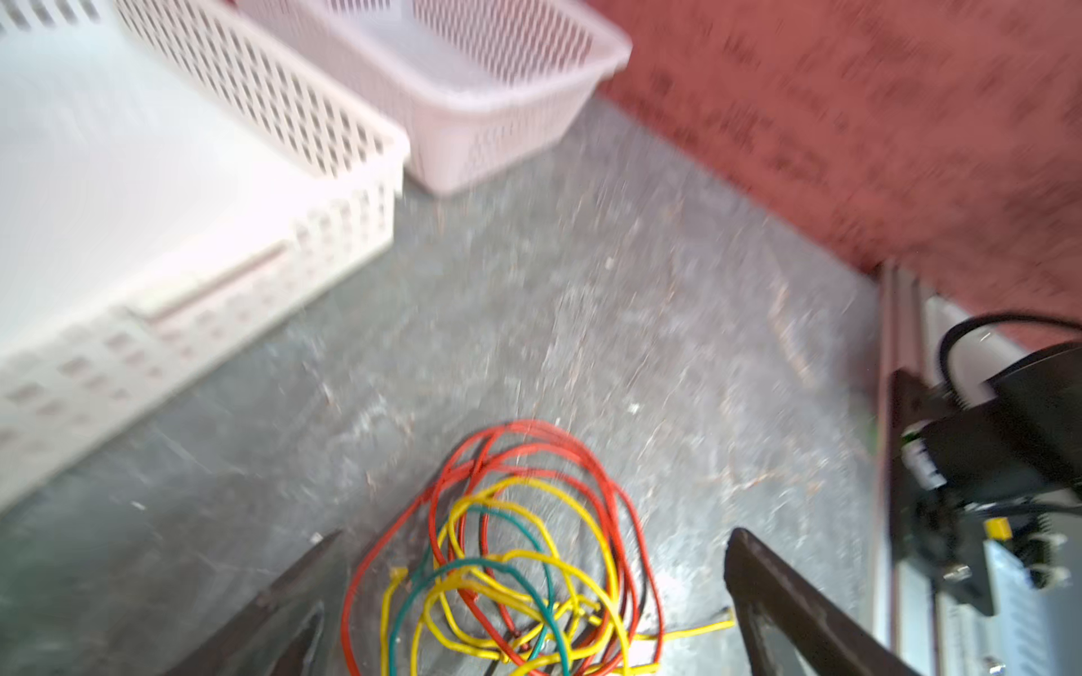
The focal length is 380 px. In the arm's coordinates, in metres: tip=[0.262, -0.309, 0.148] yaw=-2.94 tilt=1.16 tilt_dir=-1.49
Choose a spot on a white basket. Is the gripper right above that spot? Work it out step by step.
White basket: at (174, 231)
Going straight down, the gripper lands at: (475, 602)
Error right in the picture ~ -0.218 m
Error up in the picture ~ 0.186 m
Picture right, in the arm's axes = (cos(yaw), sin(yaw)) = (cos(-2.94), sin(-2.94)) = (-0.980, -0.200)
Picture up, in the arm's axes = (-sin(yaw), cos(yaw)) = (0.200, -0.980)
Move = error right * picture right + error up * picture up = -0.218 * (-0.980, -0.200) + 0.186 * (0.200, -0.980) = (0.251, -0.139) m
Target = tip + move = (0.262, -0.309) + (0.251, -0.139) = (0.513, -0.448) m
Length of the move = sqrt(0.251**2 + (-0.139)**2) = 0.287 m
Lined up (within 0.02 m)? 0.287 >= 0.02, so no
